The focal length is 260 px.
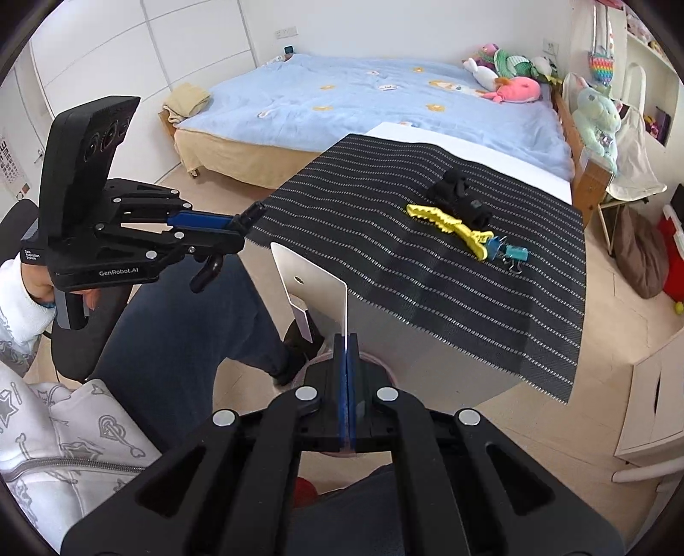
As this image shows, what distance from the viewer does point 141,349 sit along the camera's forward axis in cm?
20.9

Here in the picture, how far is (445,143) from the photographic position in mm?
396

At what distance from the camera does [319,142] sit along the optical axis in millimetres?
657

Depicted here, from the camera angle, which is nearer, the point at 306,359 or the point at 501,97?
the point at 306,359

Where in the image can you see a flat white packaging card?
(316, 287)

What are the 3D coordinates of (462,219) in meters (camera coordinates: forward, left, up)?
(0.263, -0.132, 0.063)

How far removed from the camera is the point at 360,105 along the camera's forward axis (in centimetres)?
73.6

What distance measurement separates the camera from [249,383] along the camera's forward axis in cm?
69.1

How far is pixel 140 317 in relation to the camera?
0.22 m

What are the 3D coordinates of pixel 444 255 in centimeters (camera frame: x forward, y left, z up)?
(25.6, -10.6, 2.2)

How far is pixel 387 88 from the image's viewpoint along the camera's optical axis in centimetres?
85.9

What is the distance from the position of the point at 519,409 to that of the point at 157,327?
2.640ft

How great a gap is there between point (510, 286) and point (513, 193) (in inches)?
6.61

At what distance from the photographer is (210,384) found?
0.923 ft

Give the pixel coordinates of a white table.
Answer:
[428,342]

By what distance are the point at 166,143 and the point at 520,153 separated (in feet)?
7.19

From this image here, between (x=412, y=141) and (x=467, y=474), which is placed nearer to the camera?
(x=467, y=474)

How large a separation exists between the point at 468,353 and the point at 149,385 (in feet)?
1.01

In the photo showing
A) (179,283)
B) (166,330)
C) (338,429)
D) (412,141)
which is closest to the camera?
(338,429)
